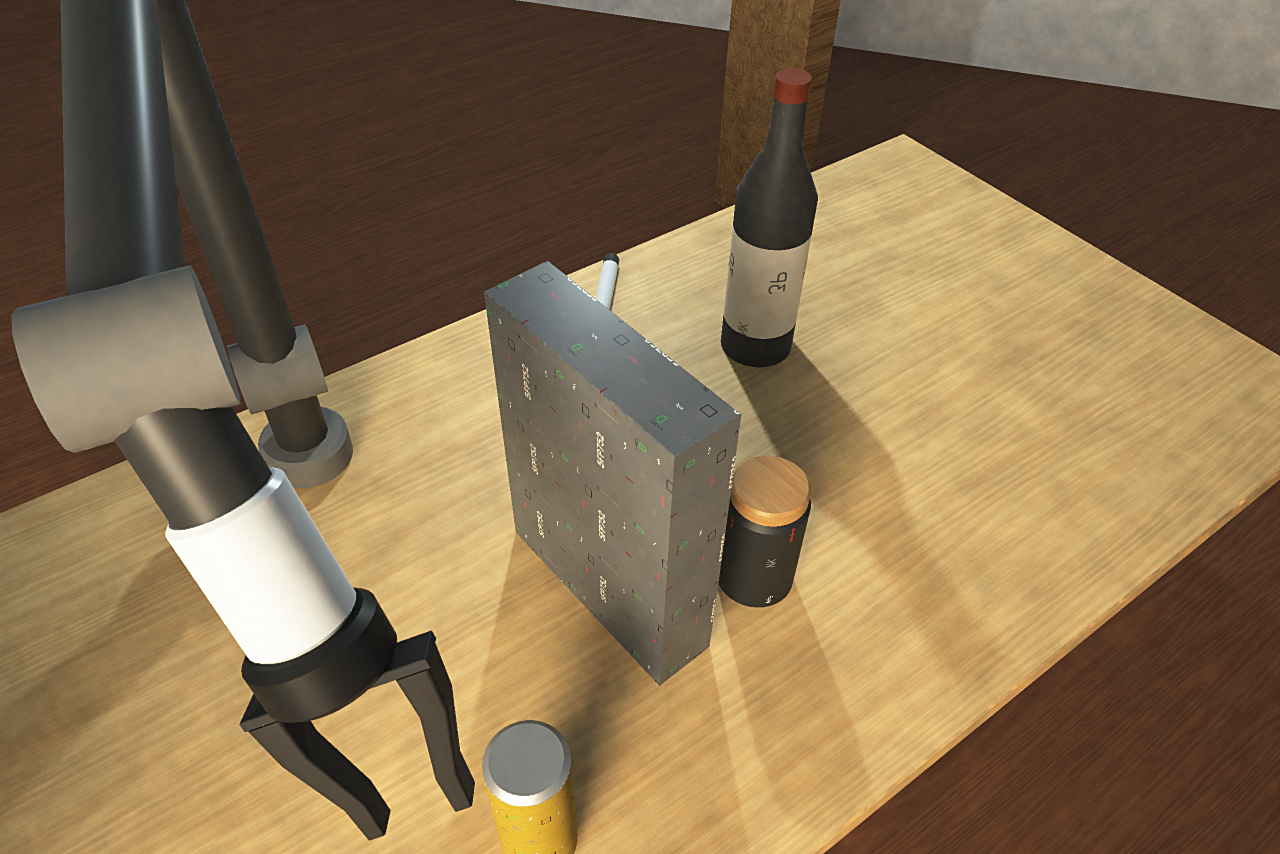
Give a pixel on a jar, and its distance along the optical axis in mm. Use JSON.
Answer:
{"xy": [764, 530], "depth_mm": 716}

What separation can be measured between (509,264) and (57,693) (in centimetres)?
150.0

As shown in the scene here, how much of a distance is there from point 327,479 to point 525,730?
0.391 m

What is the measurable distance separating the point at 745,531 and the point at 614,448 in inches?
6.61

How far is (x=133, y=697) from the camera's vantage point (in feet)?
2.405

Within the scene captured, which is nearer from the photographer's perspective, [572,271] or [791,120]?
[791,120]

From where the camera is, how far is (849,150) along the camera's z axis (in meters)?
2.461

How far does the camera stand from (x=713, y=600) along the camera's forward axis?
0.716m

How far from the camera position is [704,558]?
25.95 inches

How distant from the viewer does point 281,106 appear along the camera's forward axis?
2.566 m

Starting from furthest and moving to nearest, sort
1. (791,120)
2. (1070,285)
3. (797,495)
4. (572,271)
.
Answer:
(572,271), (1070,285), (791,120), (797,495)

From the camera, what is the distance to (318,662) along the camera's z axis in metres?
0.423

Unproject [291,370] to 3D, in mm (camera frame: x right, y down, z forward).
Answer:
(-290, -47, 791)

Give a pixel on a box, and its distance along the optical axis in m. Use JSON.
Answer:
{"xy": [613, 465], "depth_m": 0.616}

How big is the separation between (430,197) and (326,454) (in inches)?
61.19

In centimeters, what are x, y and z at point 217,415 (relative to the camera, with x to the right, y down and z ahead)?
(-17.6, -0.5, 39.7)

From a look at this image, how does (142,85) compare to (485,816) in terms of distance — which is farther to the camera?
(485,816)

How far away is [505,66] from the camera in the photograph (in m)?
2.741

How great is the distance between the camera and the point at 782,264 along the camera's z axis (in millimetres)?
899
